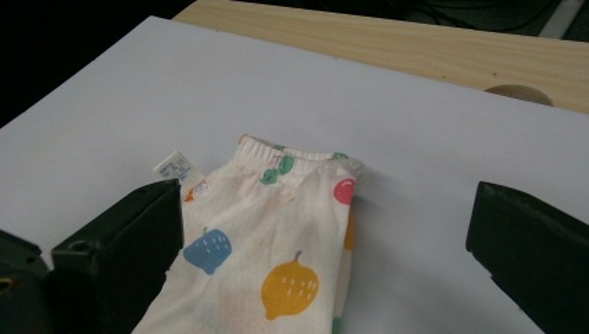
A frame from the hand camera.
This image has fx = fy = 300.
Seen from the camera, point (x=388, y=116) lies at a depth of 9.0 inches.
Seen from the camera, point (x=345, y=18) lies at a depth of 14.6 inches.
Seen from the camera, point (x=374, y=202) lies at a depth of 7.5 inches.
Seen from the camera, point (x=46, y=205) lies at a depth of 11.7 inches.
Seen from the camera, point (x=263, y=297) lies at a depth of 6.7 inches.
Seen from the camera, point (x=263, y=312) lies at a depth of 6.7 inches.
